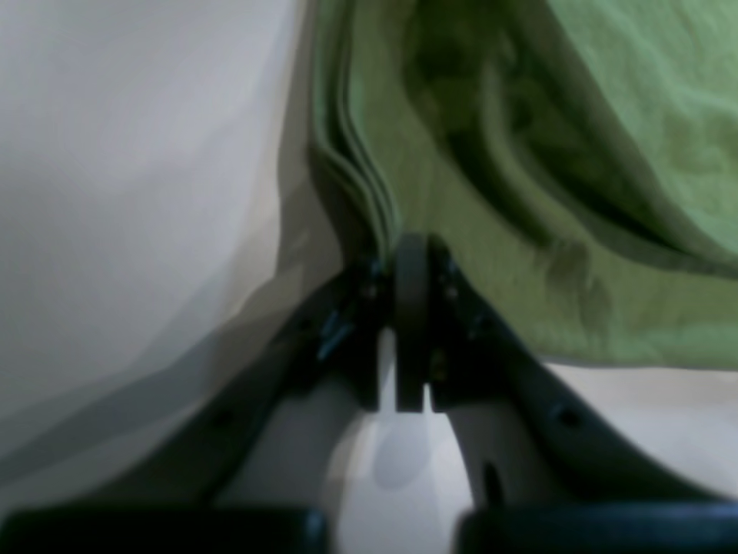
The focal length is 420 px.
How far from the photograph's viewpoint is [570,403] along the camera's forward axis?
0.206 feet

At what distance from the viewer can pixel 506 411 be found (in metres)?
0.067

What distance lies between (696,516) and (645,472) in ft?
0.053

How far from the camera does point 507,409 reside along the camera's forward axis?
0.066 meters

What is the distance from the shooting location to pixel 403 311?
98mm

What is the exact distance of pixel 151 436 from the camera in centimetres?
10.1

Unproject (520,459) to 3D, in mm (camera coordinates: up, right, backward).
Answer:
(-29, 24, -64)

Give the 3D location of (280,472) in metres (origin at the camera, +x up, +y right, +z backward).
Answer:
(-0.032, -0.014, -0.068)

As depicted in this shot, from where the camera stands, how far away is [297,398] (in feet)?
0.235

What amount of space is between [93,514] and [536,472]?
0.054 metres

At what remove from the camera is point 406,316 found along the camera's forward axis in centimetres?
9.8

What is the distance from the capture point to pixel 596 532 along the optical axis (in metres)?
0.036

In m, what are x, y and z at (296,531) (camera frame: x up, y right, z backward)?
(-0.023, -0.006, -0.038)

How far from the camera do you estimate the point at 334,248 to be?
11.7 centimetres

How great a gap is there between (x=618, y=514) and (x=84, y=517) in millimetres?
50
